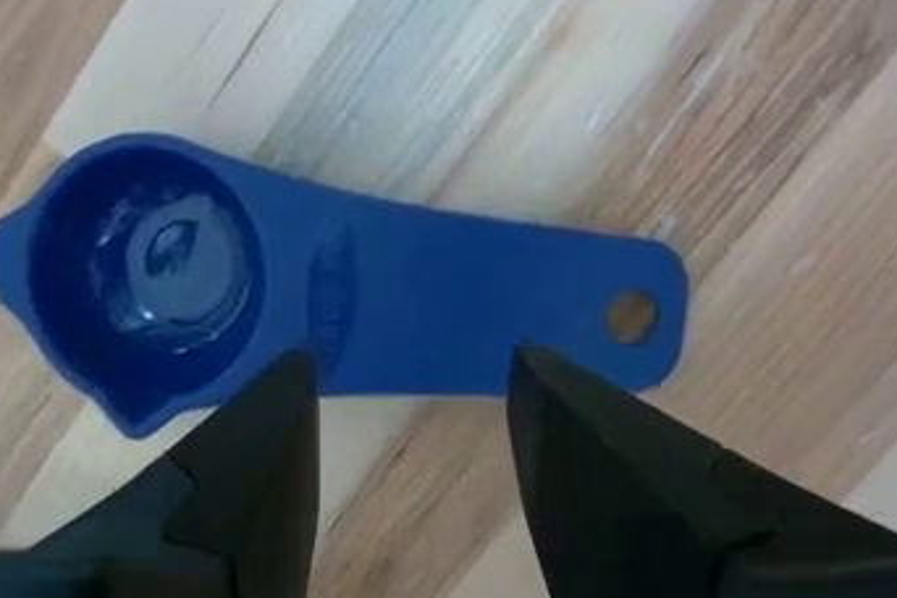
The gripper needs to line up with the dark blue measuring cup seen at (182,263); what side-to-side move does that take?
left 1.6 in
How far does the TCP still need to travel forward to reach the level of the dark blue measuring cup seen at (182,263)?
2.7 in
